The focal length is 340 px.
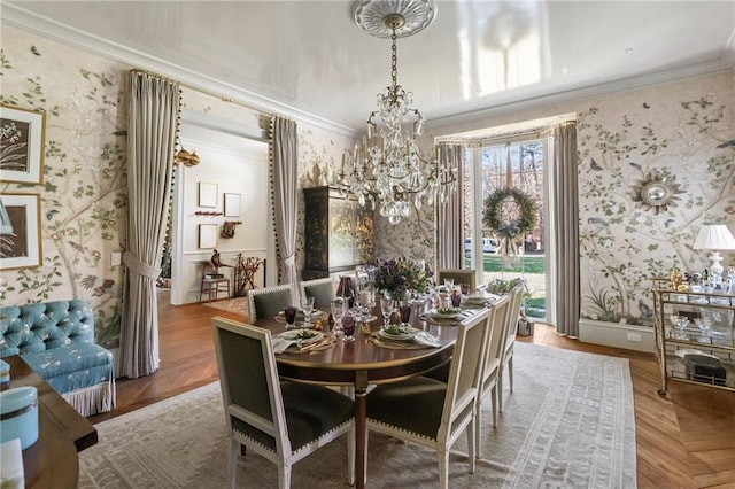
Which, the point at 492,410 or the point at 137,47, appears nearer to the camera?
the point at 492,410

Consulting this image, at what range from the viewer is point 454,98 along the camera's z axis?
14.3ft

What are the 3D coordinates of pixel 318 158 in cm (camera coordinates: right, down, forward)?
(-76, -133, 533)

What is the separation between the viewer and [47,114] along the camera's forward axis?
9.36 ft

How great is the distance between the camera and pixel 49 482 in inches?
32.9

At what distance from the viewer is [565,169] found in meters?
4.50

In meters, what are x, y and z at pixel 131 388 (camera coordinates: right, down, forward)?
(-2.11, 1.29, 3.07)

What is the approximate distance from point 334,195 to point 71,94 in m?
2.95

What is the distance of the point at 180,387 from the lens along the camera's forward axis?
10.2ft

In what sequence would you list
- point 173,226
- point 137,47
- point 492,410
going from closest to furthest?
1. point 492,410
2. point 137,47
3. point 173,226

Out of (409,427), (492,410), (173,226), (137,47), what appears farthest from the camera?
(173,226)

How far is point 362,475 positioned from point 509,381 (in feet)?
5.88

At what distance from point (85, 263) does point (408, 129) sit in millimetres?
4546

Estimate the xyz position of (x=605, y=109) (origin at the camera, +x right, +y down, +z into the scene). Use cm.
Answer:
(282, -160, 407)

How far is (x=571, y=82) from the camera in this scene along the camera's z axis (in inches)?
154

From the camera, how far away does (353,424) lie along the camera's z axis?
6.17 feet

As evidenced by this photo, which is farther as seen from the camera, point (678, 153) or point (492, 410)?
point (678, 153)

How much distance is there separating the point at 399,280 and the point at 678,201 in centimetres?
350

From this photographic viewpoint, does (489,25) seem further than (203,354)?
No

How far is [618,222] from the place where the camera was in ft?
13.3

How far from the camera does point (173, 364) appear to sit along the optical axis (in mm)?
3621

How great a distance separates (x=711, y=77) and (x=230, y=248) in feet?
25.7

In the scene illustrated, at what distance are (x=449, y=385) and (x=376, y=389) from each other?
527 mm
